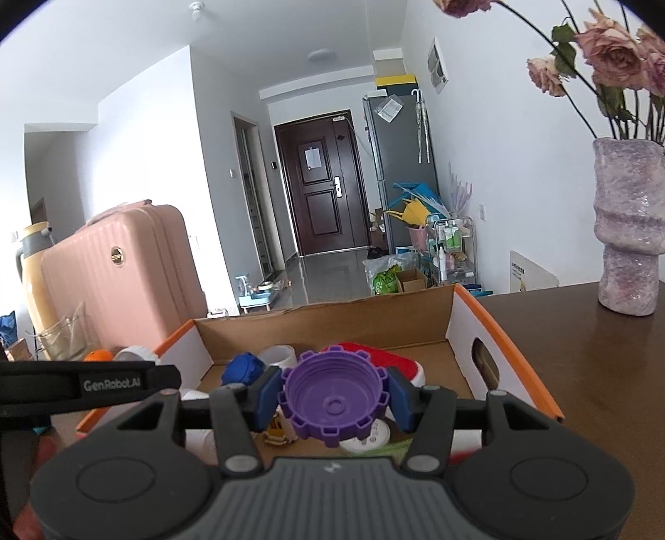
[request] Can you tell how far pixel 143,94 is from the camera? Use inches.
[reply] ~84.9in.
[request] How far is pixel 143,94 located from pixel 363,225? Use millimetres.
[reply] ~3571mm.
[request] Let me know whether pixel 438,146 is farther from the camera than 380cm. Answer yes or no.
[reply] No.
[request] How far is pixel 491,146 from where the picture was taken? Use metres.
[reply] ~1.227m.
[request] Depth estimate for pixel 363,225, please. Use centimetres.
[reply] ~464.2cm.
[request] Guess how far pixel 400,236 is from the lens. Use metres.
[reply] ~2.909m.
